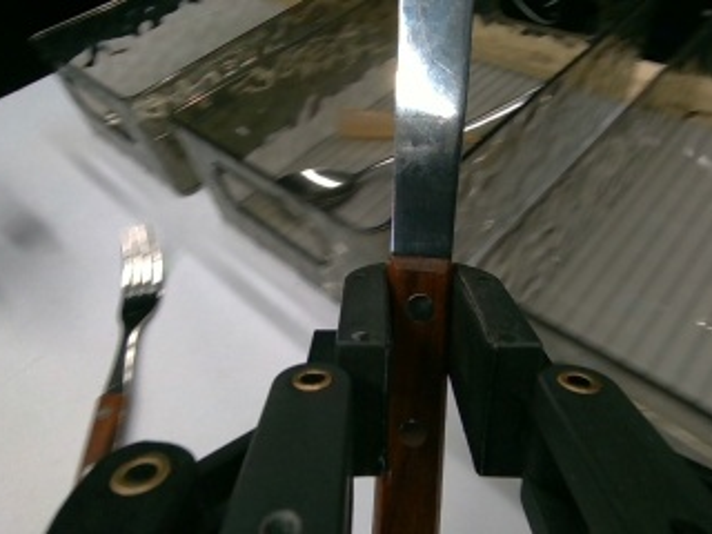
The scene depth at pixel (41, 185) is 14.7 in.
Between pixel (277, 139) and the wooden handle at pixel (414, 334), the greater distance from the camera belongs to pixel (277, 139).
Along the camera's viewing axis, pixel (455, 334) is 3.5 in out.
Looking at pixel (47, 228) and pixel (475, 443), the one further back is pixel (47, 228).
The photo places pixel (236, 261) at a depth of 11.3 in.
